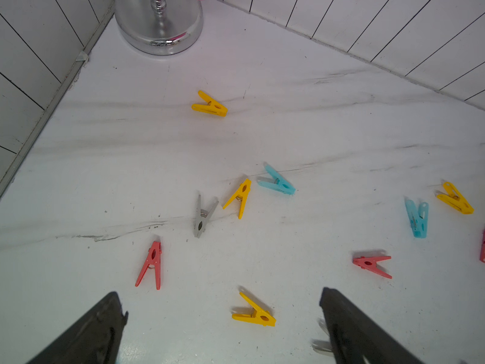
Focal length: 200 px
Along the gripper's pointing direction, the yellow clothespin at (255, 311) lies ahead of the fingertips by 10.5 centimeters.
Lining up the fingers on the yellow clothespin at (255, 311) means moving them 5.3 centimeters to the right and 17.5 centimeters down.
